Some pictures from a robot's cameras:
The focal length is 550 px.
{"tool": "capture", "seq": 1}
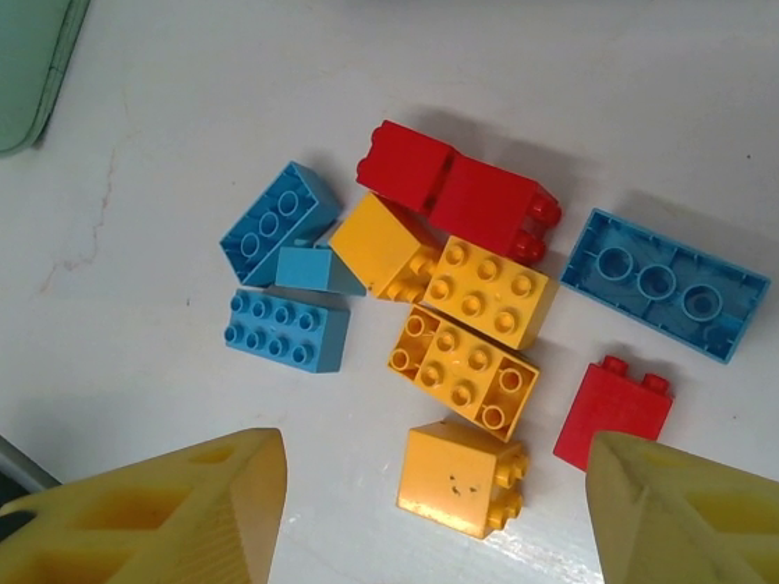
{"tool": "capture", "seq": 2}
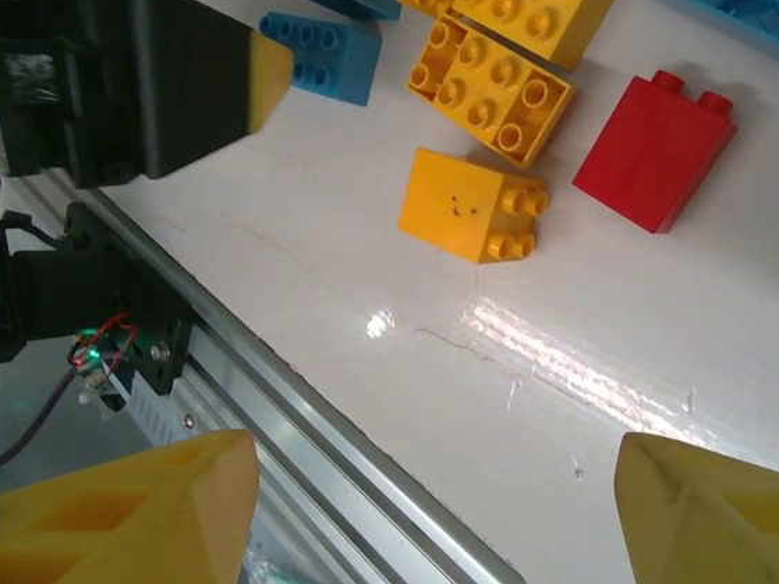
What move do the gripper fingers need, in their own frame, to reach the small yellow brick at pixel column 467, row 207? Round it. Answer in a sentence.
My fingers reach the small yellow brick at pixel column 467, row 207 once I move 0.01 m right, 0.01 m up and 0.11 m forward.
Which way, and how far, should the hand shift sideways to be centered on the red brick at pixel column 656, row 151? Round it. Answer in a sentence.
Compared with the fingertips, the red brick at pixel column 656, row 151 sits off to the side by 0.07 m right.
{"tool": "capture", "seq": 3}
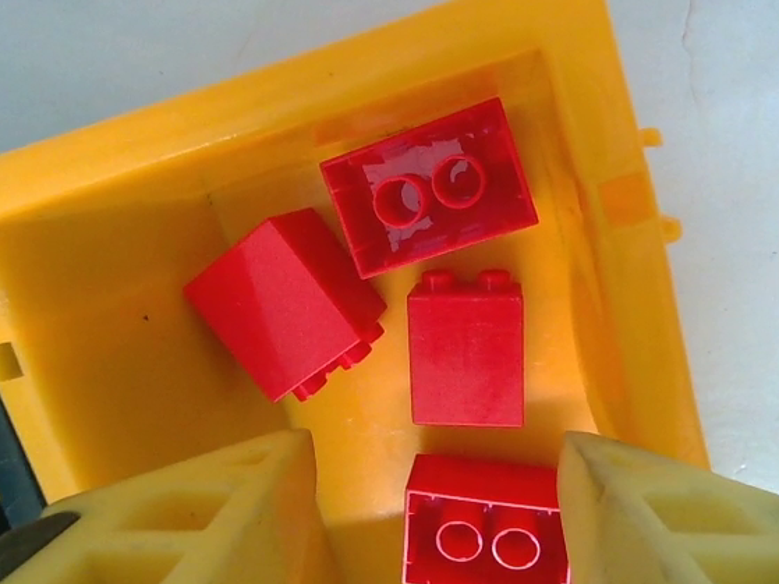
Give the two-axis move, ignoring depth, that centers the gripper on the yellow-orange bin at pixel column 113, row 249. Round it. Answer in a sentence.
Getting the TCP in line with the yellow-orange bin at pixel column 113, row 249 takes 0.07 m left and 0.02 m up.
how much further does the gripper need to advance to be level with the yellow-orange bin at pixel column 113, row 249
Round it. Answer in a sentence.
The forward distance from the fingertips along the gripper's pointing direction to the yellow-orange bin at pixel column 113, row 249 is 0.04 m.
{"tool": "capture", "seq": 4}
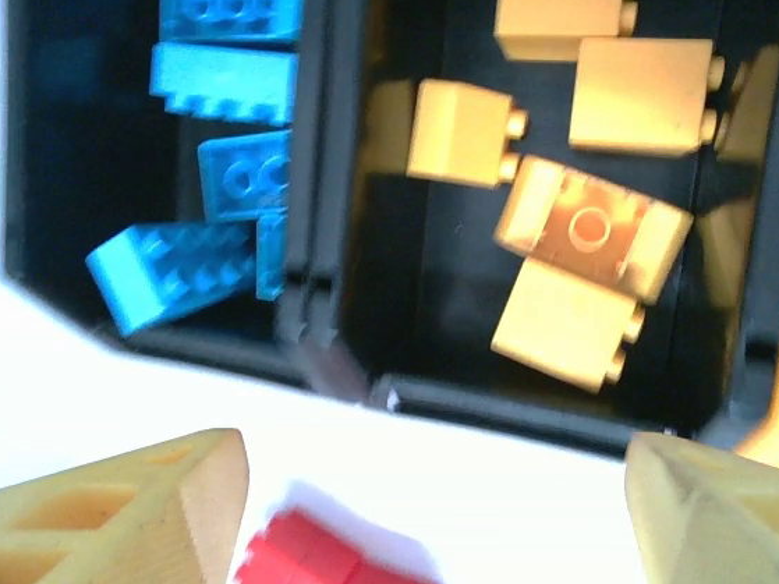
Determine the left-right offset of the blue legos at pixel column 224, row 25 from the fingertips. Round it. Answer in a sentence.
Centering the tool tip on the blue legos at pixel column 224, row 25 calls for a sideways translation of 0.08 m left.
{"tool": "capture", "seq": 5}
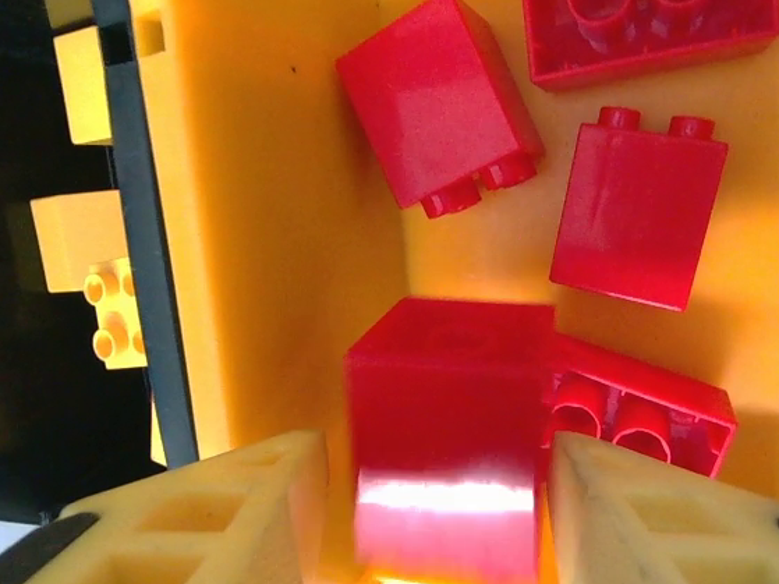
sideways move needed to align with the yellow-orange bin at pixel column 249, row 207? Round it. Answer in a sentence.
Laterally, the yellow-orange bin at pixel column 249, row 207 lies away from the gripper tips by 0.04 m left.
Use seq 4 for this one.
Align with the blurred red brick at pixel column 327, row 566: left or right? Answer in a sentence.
In the photo, the blurred red brick at pixel column 327, row 566 is found to the left of the gripper.
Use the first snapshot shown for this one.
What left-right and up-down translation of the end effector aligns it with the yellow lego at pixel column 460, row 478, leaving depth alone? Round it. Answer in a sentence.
The in-plane displacement between the gripper axis and the yellow lego at pixel column 460, row 478 amounts to 0.01 m right and 0.09 m down.
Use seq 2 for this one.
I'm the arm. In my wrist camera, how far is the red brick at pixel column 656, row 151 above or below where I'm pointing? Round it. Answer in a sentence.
Looking through the wrist camera, the vertical separation between the gripper's forward line and the red brick at pixel column 656, row 151 is 0.03 m up.
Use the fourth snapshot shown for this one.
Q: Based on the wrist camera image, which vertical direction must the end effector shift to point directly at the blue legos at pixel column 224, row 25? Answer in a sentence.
In the camera picture, the vertical way to aim at the blue legos at pixel column 224, row 25 is up.
